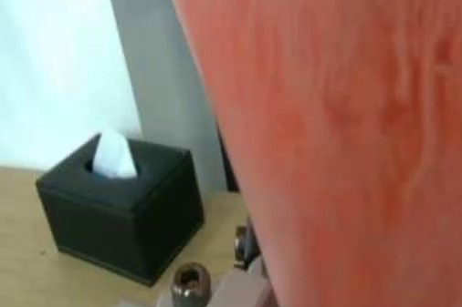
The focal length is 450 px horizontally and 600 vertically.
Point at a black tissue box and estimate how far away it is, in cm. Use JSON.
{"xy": [123, 225], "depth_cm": 55.9}
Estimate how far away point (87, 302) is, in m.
0.58
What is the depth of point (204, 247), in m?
0.63
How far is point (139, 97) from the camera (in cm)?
74.7
